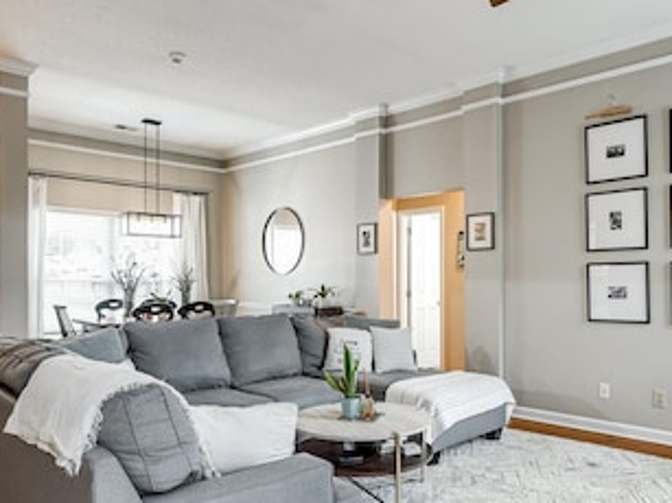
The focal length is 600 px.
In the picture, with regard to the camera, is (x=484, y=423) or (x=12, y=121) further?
(x=12, y=121)

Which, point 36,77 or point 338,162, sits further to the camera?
point 338,162

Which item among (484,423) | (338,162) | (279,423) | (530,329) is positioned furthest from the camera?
(338,162)

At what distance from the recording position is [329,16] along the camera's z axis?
411 centimetres

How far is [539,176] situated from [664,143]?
39.3 inches

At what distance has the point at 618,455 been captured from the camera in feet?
12.6

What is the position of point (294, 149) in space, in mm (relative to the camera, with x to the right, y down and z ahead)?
(-479, -1243, 7469)

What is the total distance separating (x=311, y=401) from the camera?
3.94 meters

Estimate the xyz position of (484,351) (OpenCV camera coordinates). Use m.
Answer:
(1.32, 0.87, 5.12)

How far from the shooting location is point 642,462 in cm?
371

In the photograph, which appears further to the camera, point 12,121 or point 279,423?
point 12,121

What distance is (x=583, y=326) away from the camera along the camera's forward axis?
4.58 meters

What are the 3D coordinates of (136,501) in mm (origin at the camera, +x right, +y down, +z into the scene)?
(-541, 692, 1657)

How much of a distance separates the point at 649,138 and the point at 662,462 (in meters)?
2.26

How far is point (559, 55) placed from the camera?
4729 millimetres

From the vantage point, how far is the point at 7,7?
4.09 metres

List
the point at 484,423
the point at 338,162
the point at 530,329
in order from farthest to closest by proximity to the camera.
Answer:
the point at 338,162 → the point at 530,329 → the point at 484,423

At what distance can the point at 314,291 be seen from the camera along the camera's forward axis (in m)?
7.09

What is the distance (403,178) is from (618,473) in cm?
353

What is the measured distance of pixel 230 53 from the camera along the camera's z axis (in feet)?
15.8

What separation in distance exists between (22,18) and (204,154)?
13.4 feet

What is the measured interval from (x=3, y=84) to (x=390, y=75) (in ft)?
10.5

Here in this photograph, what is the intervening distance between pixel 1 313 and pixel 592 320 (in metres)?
4.65
